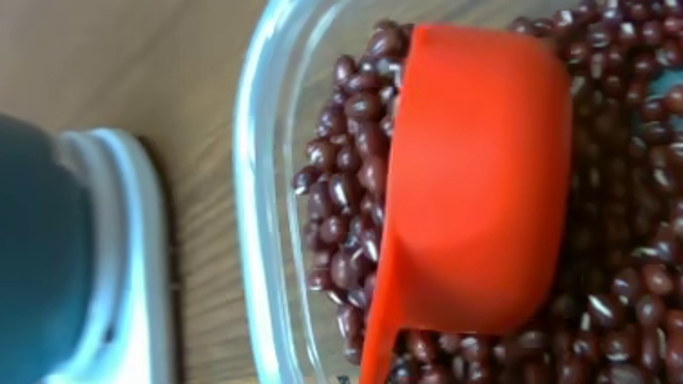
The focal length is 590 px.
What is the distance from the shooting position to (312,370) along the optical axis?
127 mm

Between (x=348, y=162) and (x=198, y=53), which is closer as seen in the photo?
(x=348, y=162)

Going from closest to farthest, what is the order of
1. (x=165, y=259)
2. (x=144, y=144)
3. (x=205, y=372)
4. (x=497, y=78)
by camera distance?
(x=497, y=78)
(x=205, y=372)
(x=165, y=259)
(x=144, y=144)

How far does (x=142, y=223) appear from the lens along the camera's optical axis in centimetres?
31.7

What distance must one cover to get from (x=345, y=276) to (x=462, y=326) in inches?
1.06

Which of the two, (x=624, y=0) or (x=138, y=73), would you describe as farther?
(x=138, y=73)

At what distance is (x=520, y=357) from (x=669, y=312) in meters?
0.030

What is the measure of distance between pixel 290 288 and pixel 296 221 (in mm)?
16

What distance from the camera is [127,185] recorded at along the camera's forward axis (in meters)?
0.325

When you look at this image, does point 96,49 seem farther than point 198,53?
Yes

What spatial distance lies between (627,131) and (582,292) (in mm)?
41

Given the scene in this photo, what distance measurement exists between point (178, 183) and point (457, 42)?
0.258 metres

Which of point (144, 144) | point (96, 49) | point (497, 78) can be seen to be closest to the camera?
point (497, 78)

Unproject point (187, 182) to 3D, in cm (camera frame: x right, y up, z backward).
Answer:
(-8.2, 0.5, -32.5)

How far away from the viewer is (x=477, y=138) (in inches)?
3.69

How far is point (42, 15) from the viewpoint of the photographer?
0.582 metres

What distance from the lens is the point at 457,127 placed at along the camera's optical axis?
3.72 inches

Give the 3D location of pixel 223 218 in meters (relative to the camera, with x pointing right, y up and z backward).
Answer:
(-0.057, -0.013, -0.294)

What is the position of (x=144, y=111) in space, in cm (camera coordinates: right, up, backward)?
(-12.2, 5.0, -37.9)

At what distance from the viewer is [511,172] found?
93mm

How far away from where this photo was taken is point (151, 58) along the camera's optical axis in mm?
378

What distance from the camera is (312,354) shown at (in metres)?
0.128

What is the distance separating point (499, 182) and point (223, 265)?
216mm
